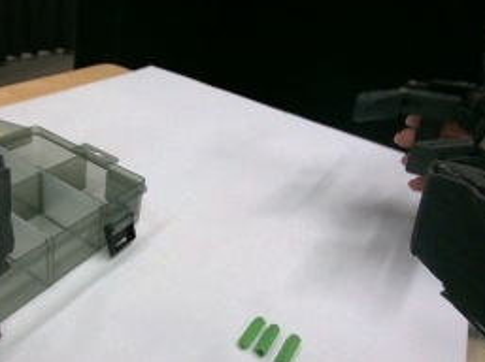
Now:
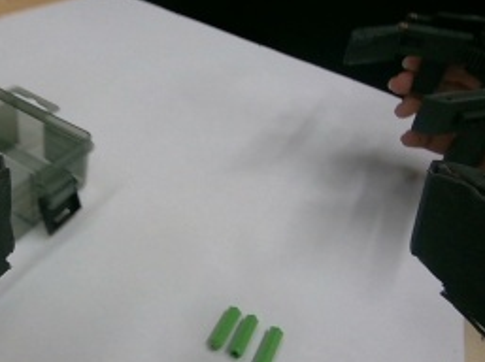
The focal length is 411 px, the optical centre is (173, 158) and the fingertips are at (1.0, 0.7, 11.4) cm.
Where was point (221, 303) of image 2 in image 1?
[249, 314]
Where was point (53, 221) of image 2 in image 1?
[114, 246]
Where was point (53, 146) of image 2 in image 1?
[113, 189]
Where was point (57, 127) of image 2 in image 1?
[118, 174]
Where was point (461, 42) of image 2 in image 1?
[452, 103]
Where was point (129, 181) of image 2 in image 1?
[174, 220]
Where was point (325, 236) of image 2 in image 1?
[341, 268]
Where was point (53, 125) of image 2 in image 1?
[115, 172]
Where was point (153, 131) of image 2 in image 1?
[194, 180]
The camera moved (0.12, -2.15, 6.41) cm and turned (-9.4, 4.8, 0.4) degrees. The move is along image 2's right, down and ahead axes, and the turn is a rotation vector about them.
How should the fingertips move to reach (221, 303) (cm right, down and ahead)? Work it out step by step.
Same point in image 1: (249, 314)
Lens distortion: small
Without the rotation = (249, 314) rotated by (9.4, -4.8, -0.4) degrees = (212, 239)
Disparity in y = 239 - 303 = -64 px
Pixels from centre = 239 - 158 = 81 px
Depth = (focal length * move down - pixels from centre * move ahead) / disparity = (411 * (-2.15) - 81 * 6.41) / (-64) = (-883.65 - 519.21) / (-64) = -1402.86 / (-64) = 21.9 cm
Right of the camera = (x - centre x) * depth / focal length = (221 - 173) * 21.9 / 411 = 2.6 cm
Down from the camera = (y - centre y) * depth / focal length = (303 - 158) * 21.9 / 411 = 7.7 cm
From the fingertips = (right, down, depth) - fingertips = (2.6, 7.7, 21.9) - (1.0, 0.7, 11.4) = (1.6, 7.0, 10.5) cm
Between the fingers? no
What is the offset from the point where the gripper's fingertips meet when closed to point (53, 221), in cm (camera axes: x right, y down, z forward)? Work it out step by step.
Same point in image 1: (114, 246)
Lens distortion: small
Without the rotation = (114, 246) rotated by (9.4, -4.8, -0.4) degrees = (80, 179)
Disparity in y = 179 - 221 = -42 px
Pixels from centre = 179 - 158 = 21 px
Depth = (focal length * move down - pixels from centre * move ahead) / disparity = (411 * (-2.15) - 21 * 6.41) / (-42) = (-883.65 - 134.61) / (-42) = -1018.26 / (-42) = 24.2 cm
Right of the camera = (x - centre x) * depth / focal length = (53 - 173) * 24.2 / 411 = -7.1 cm
Down from the camera = (y - centre y) * depth / focal length = (221 - 158) * 24.2 / 411 = 3.7 cm
From the fingertips = (right, down, depth) - fingertips = (-7.1, 3.7, 24.2) - (1.0, 0.7, 11.4) = (-8.1, 3.0, 12.8) cm
Between the fingers? no
